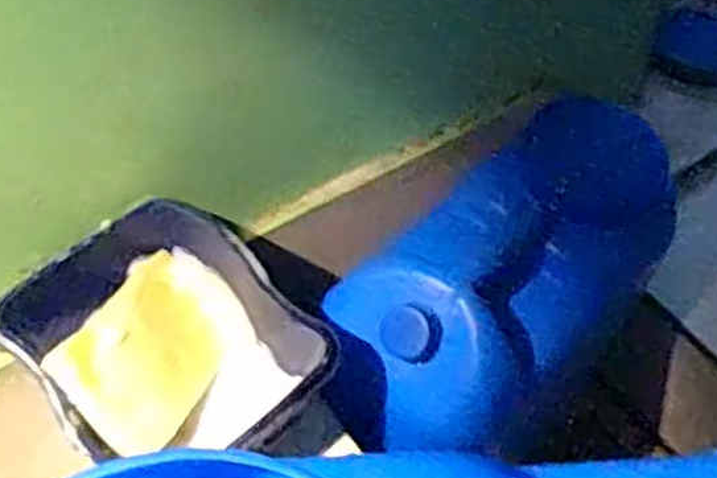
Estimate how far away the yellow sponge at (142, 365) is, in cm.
65.1
